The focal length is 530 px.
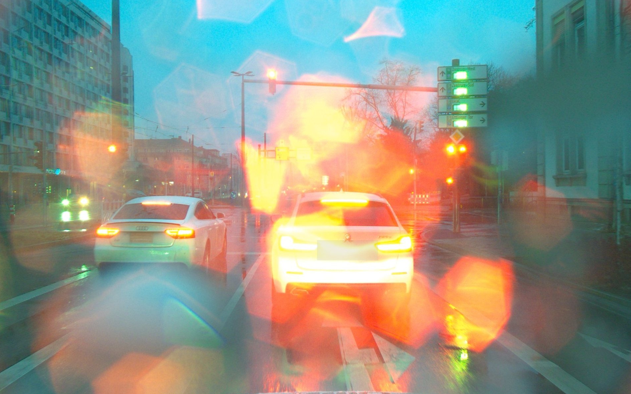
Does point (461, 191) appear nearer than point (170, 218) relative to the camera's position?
Yes

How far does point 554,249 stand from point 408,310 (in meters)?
5.17

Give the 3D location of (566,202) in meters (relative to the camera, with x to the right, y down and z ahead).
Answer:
(9.36, 0.21, 19.82)

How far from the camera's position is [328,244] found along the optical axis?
6.26 m

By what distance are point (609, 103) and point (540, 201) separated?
5.98 metres

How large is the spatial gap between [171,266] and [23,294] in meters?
2.11

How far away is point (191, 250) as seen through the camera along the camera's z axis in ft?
28.1

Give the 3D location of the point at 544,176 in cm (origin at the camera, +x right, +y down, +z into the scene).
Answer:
(927, -80, 2158)

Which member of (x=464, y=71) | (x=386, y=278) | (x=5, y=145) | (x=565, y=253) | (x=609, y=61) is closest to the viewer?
(x=386, y=278)

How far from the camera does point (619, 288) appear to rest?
8054 millimetres

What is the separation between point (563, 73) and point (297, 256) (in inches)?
670

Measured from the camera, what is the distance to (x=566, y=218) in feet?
65.3

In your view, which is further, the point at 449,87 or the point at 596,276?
the point at 449,87

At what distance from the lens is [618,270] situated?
32.1 ft

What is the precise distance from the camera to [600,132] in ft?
57.2

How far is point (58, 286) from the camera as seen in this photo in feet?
27.5

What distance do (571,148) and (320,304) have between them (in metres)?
16.4

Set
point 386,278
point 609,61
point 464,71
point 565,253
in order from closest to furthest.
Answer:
point 386,278 → point 565,253 → point 609,61 → point 464,71

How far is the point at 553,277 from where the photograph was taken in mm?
9427

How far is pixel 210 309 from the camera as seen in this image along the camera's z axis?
8774mm

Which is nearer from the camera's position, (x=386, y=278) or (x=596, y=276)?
(x=386, y=278)

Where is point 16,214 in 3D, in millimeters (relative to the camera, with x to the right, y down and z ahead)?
(-14730, 831, 26467)

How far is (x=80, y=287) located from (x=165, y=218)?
163cm
